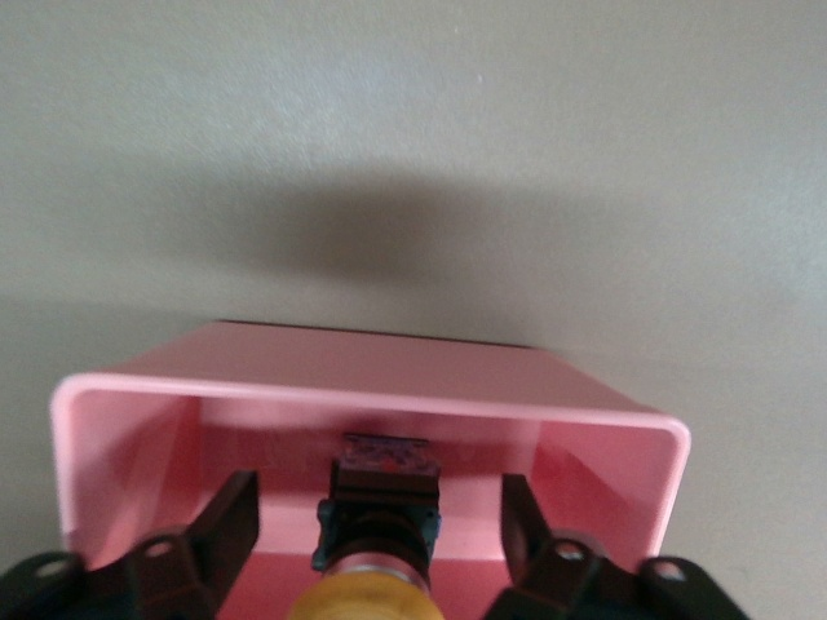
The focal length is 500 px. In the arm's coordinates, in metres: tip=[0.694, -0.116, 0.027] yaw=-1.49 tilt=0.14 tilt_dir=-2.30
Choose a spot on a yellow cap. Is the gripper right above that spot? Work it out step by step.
Yellow cap: pixel (368, 594)
Spot straight below the gripper: (380, 448)
Gap right in the image ≈ -0.005 m
Gap up in the image ≈ 0.006 m (measured parallel to the ground, though from here the point appears below the landing spot)
Image right, in the arm's axes = (cos(yaw), sin(yaw)) = (cos(-1.49), sin(-1.49)) = (0.081, -0.997)
Image up, in the arm's axes = (-sin(yaw), cos(yaw)) = (0.997, 0.081)
Move = gap right × image right + gap up × image up = -0.005 × (0.081, -0.997) + 0.006 × (0.997, 0.081) = (0.006, 0.005) m
Target = tip + move = (0.694, -0.116) + (0.006, 0.005) = (0.700, -0.111) m
Distance to move = √(0.006² + 0.005²) = 0.008 m
Lined up (within 0.02 m)? 0.008 < 0.02, so yes
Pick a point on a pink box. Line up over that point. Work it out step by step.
Pink box: pixel (153, 429)
Spot straight below the gripper: (380, 448)
Gap right in the image ≈ -0.067 m
Gap up in the image ≈ 0.029 m
Image right, in the arm's axes = (cos(yaw), sin(yaw)) = (cos(-1.49), sin(-1.49)) = (0.081, -0.997)
Image up, in the arm's axes = (-sin(yaw), cos(yaw)) = (0.997, 0.081)
Move = gap right × image right + gap up × image up = -0.067 × (0.081, -0.997) + 0.029 × (0.997, 0.081) = (0.023, 0.069) m
Target = tip + move = (0.694, -0.116) + (0.023, 0.069) = (0.717, -0.047) m
Distance to move = √(0.023² + 0.069²) = 0.073 m
Lined up before moving (within 0.02 m)? 0.073 ≥ 0.02, so no
